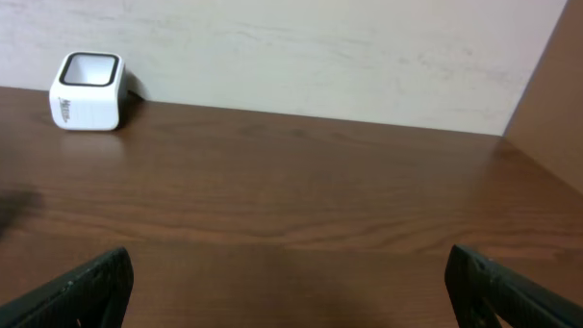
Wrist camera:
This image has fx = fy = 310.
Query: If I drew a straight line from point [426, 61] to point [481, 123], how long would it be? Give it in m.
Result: 0.20 meters
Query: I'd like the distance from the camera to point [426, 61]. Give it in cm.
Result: 58 centimeters
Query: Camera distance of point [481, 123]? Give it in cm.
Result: 66 centimeters
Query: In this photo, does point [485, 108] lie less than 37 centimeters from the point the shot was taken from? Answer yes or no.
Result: no
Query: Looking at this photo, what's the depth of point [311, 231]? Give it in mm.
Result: 341 millimeters
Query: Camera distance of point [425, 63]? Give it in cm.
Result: 58 centimeters
